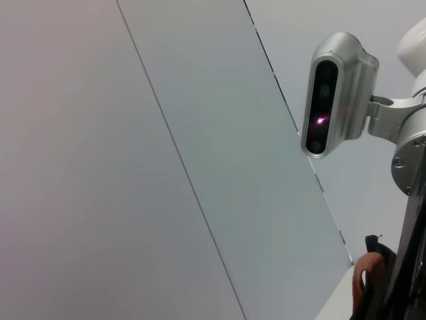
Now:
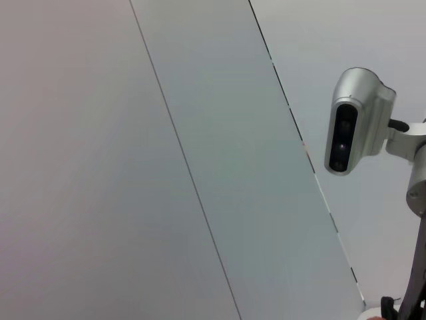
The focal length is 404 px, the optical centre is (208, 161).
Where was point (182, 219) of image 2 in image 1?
[166, 188]
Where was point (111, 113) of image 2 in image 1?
[87, 83]
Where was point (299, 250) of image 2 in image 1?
[286, 214]
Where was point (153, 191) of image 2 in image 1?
[135, 161]
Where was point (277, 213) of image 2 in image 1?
[263, 179]
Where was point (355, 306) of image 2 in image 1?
[344, 266]
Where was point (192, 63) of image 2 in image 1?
[171, 29]
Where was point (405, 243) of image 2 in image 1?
[391, 203]
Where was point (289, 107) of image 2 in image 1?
[273, 73]
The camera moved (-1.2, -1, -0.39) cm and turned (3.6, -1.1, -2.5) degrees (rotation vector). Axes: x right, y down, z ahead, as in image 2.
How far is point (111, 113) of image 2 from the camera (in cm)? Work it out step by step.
In image 1: (87, 83)
Lens distortion: small
Without the rotation = (87, 83) rotated by (-3.6, 1.1, 2.5) degrees = (100, 104)
Parallax in x = 100 − 111 = -11 px
Pixels from centre = 100 − 208 = -108 px
Depth = (focal length × move right − pixels from centre × move ahead) / parallax = (404 × (-1.2) − (-108) × (-0.39)) / (-11) = (-484.8 − 42.12) / (-11) = -526.92 / (-11) = 47.9 cm
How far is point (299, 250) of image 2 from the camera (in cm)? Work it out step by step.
In image 1: (286, 214)
Lens distortion: small
Without the rotation = (286, 214) rotated by (-3.6, 1.1, 2.5) degrees = (292, 244)
Parallax in x = 292 − 299 = -7 px, too small to triangulate
Estimated depth ≈ 71.6 cm
